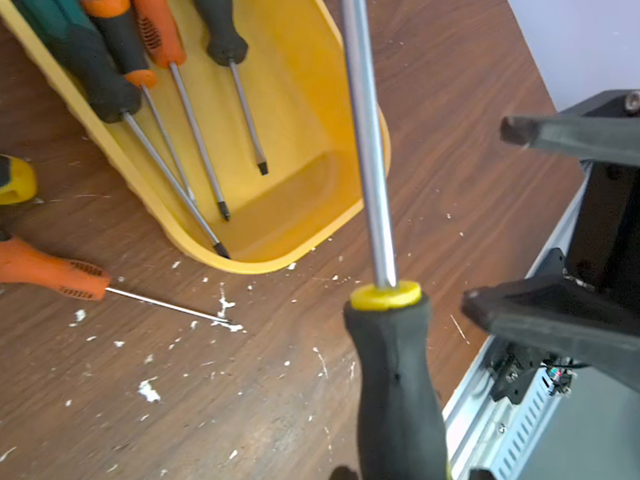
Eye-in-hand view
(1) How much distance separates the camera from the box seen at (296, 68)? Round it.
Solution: Looks like 0.33 m.
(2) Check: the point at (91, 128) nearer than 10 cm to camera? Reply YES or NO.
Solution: NO
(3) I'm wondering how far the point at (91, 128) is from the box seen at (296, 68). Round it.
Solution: My estimate is 0.16 m.
